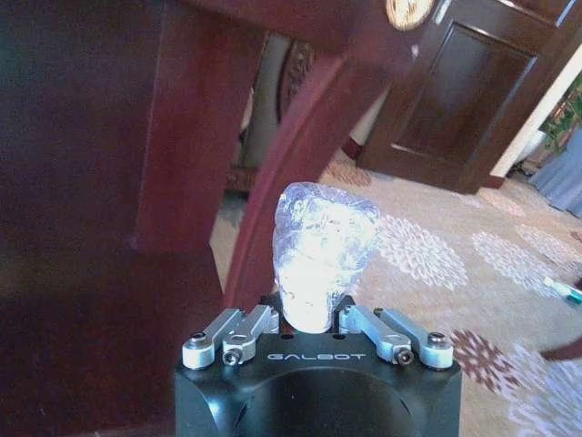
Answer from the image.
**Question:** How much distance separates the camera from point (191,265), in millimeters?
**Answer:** 862mm

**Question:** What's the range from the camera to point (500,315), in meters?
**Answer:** 1.256m

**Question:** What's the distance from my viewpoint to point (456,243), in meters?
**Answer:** 1.617m

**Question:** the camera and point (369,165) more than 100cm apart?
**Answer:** Yep

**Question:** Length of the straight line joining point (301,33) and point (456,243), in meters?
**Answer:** 1.562m

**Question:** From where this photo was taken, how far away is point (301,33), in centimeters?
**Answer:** 27.7cm

